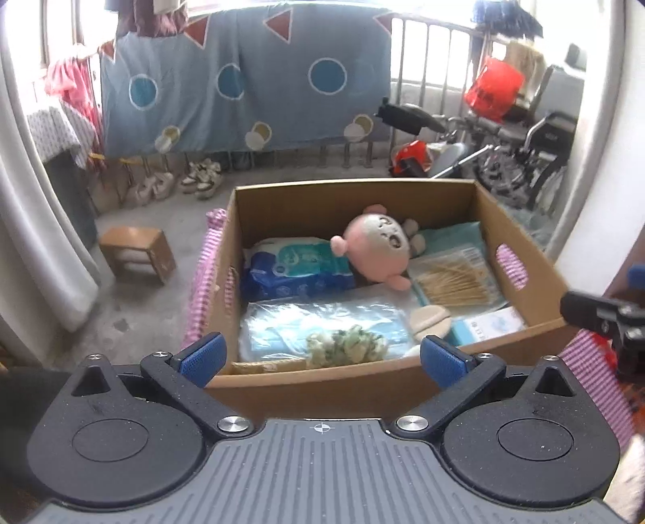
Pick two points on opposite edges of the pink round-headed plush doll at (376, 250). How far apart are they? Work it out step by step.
Physical size ≈ 8.3 cm
Edges: (364, 276), (392, 218)
Size in the image = √((392 - 364)² + (276 - 218)²) = 64 px
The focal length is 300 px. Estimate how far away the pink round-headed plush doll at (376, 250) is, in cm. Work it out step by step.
Distance = focal length · physical size / size in the image = 300 · 8.3 / 64 = 38.9 cm
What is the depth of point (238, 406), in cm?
19.9
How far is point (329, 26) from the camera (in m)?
1.184
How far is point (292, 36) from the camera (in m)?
1.205
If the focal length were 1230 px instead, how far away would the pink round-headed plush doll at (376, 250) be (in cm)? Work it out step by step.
Distance = focal length · physical size / size in the image = 1230 · 8.3 / 64 = 159.5 cm
